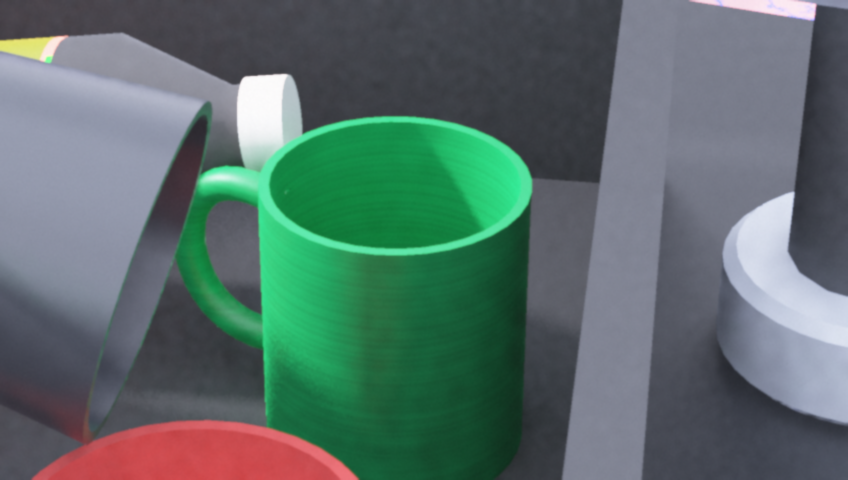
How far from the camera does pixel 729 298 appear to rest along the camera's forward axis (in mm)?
674

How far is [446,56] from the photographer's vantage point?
75.9 cm

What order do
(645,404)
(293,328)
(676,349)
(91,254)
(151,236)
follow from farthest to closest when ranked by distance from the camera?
(676,349)
(293,328)
(151,236)
(91,254)
(645,404)

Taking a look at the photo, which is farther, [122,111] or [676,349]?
[676,349]

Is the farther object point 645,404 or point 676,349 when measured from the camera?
point 676,349

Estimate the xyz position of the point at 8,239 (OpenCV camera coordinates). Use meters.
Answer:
(-0.083, 0.000, 0.431)

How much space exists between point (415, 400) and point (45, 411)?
17.1cm

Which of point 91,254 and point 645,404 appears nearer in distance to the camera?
point 645,404

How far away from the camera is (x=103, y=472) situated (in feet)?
1.551

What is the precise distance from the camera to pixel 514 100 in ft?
2.509

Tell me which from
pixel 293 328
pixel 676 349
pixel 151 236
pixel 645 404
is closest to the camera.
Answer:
pixel 645 404

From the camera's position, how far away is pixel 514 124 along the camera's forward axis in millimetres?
770

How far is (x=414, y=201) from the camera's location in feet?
2.137

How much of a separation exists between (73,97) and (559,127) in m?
0.344

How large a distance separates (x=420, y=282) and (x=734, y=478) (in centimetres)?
12.4

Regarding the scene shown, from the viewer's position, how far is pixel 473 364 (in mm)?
602

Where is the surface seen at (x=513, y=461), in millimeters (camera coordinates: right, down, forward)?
(26, 65, 639)

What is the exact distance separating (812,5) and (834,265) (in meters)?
2.281

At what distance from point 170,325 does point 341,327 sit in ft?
0.403

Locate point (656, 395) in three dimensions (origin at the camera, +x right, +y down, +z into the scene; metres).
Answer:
(0.072, 0.048, 0.673)

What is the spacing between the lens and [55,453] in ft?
2.101

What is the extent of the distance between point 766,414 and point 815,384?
0.020 meters

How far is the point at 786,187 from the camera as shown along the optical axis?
2.567 ft
